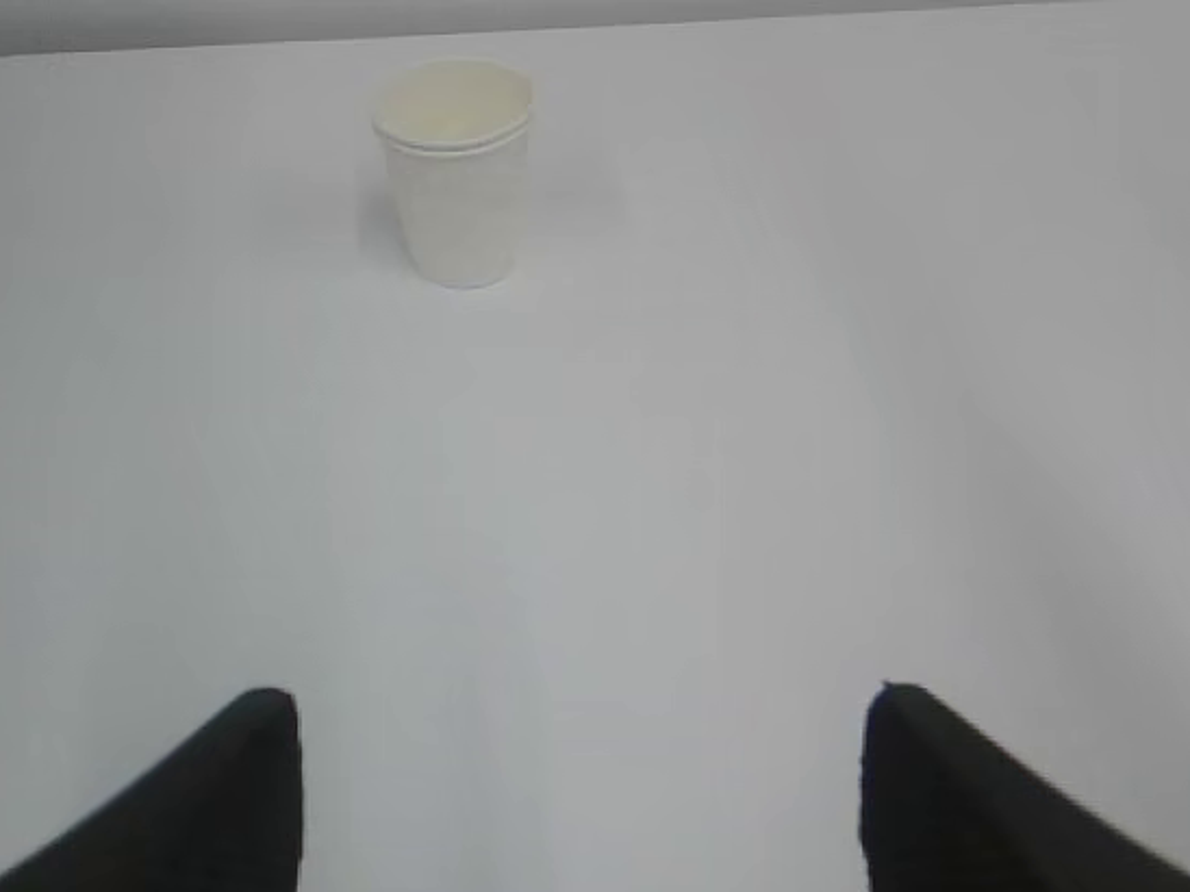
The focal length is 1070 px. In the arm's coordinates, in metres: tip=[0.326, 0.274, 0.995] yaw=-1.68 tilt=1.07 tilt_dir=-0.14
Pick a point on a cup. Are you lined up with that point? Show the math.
Cup: pixel (457, 176)
Spot straight below the gripper: below the picture
Gap right in the picture ≈ -0.042 m
Gap up in the picture ≈ 0.354 m
Picture right, in the arm's axes = (cos(yaw), sin(yaw)) = (cos(-1.68), sin(-1.68)) = (-0.109, -0.994)
Picture up, in the arm's axes = (-sin(yaw), cos(yaw)) = (0.994, -0.109)
Move = gap right · picture right + gap up · picture up = -0.042 · (-0.109, -0.994) + 0.354 · (0.994, -0.109) = (0.356, 0.003) m
New position = tip + move = (0.326, 0.274) + (0.356, 0.003) = (0.682, 0.277) m
Length of the move = √(0.356² + 0.003²) = 0.356 m
Lined up (within 0.02 m)? 0.356 ≥ 0.02, so no
